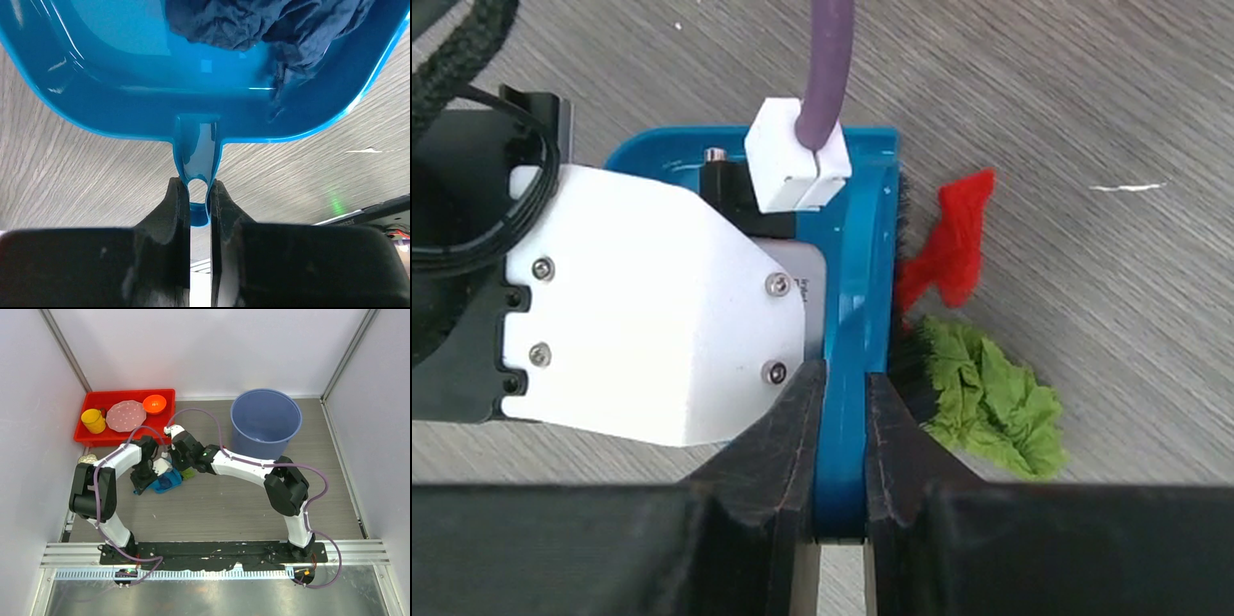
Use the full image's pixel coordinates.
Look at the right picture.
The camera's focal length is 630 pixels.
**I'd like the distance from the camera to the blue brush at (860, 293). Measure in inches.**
5.9 in

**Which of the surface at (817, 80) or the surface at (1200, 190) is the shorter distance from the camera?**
The surface at (817, 80)

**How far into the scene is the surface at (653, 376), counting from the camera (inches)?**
5.3 in

